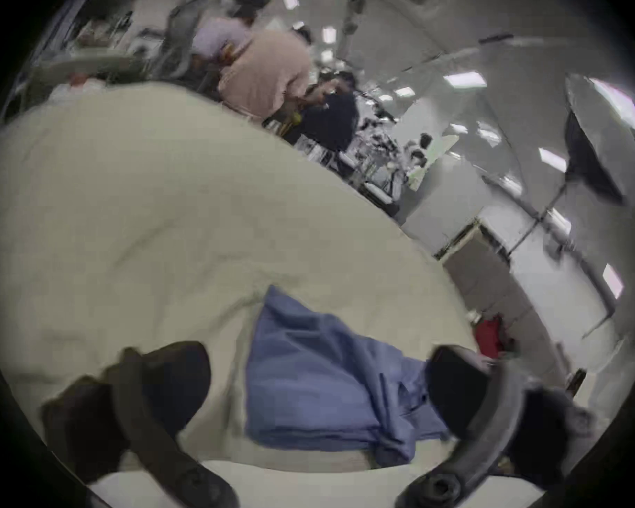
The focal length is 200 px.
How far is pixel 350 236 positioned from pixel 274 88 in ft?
3.43

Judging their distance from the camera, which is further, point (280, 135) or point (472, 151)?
point (472, 151)

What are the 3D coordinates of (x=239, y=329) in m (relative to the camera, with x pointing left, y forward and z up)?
(0.071, 0.163, -0.068)

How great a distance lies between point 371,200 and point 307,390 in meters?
3.02

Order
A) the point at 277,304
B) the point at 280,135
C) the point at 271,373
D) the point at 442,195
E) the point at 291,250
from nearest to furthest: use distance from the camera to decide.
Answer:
the point at 271,373
the point at 277,304
the point at 291,250
the point at 280,135
the point at 442,195

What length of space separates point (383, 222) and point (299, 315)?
2.375 feet

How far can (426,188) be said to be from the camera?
3012mm

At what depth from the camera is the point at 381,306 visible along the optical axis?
1.122 feet

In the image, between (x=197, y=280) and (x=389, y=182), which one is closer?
(x=197, y=280)

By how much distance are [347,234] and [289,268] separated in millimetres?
245

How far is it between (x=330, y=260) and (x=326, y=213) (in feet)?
0.58

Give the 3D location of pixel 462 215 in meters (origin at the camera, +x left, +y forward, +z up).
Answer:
(-2.549, 2.851, 0.682)

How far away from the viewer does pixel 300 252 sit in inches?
11.97

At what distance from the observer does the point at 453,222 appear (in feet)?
9.71

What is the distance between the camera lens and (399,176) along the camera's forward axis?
109.48 inches

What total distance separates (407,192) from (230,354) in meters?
4.08

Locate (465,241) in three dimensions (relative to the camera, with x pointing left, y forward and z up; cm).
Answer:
(-102.2, 111.7, 8.3)

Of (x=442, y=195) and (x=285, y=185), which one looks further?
(x=442, y=195)

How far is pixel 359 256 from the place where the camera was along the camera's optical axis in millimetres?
427

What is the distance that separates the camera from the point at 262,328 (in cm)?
17.3

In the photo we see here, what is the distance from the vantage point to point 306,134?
5.496ft

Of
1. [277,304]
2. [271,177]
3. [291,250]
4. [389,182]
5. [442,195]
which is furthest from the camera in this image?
[389,182]

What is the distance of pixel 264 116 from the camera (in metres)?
1.02
